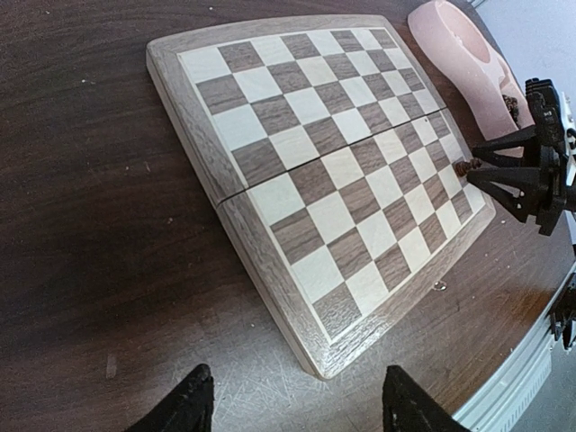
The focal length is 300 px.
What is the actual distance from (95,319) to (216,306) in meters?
0.085

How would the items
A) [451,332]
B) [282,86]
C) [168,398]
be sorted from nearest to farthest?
[168,398] → [282,86] → [451,332]

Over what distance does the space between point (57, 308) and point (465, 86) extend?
0.535 m

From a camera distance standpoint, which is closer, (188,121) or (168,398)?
(168,398)

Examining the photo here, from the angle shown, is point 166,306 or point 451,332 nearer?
point 166,306

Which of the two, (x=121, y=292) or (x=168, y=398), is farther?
(x=121, y=292)

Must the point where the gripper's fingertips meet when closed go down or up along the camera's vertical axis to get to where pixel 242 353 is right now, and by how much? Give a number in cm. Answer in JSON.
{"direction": "down", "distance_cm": 3.7}

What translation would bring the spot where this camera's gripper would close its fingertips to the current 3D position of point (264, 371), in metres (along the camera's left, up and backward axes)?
(0.024, -0.052, -0.107)

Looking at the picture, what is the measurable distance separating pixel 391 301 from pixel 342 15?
295mm

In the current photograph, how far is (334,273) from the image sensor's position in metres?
0.210

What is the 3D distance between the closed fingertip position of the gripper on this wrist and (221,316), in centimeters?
11.7

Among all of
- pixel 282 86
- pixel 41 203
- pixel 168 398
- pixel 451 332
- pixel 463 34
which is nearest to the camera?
pixel 168 398

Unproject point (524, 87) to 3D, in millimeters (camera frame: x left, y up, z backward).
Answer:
(-582, 351, -569)

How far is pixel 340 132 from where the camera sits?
9.30 inches

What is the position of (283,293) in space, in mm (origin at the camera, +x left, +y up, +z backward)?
(8, -44, -192)

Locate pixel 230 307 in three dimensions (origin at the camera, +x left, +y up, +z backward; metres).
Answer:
(0.045, -0.057, -0.201)

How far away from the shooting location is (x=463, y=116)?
1.222 ft

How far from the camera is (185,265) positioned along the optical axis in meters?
0.194

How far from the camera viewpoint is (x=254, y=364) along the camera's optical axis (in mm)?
199

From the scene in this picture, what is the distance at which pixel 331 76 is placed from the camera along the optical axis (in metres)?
0.247

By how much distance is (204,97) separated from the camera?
19.6 cm

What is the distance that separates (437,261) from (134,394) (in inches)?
10.56

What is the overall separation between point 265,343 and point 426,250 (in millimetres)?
157

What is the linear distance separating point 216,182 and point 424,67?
344 millimetres

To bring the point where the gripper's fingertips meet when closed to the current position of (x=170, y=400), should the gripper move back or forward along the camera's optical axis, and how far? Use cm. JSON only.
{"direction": "back", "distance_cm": 2.5}

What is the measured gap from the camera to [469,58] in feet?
1.122

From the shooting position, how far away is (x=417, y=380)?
253mm
